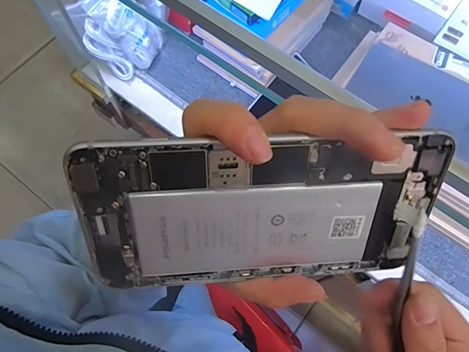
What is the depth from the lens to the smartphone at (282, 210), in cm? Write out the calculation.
Edges: (65, 176), (454, 154)
Real size across the view ≈ 17.5 cm
Size in pixels = √((454 − 65)² + (176 − 154)²) = 390 px
Focal length ≈ 350 px
Depth = focal length × real size / size in pixels = 350 × 17.5 / 390 = 15.7 cm
